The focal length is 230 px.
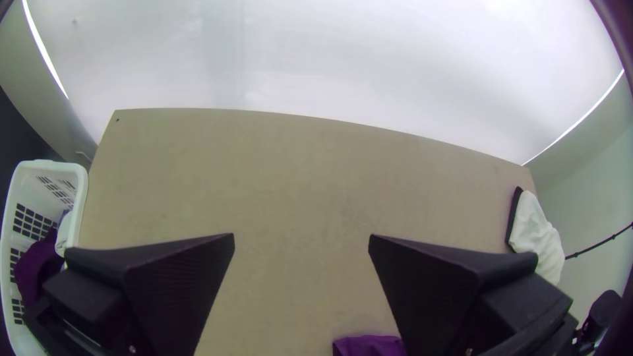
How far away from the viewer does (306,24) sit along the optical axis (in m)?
0.322

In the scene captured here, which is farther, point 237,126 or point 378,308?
point 237,126

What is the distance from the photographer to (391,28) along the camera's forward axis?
31.3 cm

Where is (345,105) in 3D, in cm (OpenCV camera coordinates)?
(10.4, -17.7, 49.7)

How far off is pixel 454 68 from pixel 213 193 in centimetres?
52.9

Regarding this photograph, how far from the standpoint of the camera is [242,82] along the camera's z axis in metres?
0.438

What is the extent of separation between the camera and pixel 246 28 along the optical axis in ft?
1.064

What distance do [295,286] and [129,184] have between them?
0.291m

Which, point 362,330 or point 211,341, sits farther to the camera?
point 362,330

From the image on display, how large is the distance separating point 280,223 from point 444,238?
0.938 feet

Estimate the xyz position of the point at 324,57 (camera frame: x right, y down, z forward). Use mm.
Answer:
(45, -238, 387)

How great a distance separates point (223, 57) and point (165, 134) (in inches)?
7.40

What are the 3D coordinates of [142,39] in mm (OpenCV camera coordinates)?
(-319, -287, 306)

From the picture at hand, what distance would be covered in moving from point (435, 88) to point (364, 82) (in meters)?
0.176

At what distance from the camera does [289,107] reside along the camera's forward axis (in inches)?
19.85

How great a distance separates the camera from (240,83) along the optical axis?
0.440 metres

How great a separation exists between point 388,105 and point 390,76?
0.279ft

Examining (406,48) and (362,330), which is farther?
(406,48)

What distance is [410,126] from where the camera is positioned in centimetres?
54.5

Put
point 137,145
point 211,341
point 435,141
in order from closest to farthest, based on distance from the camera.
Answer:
point 211,341
point 137,145
point 435,141

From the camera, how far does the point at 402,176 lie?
1.211 feet

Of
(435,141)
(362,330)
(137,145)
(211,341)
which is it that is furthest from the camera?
(435,141)

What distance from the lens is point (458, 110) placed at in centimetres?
47.3
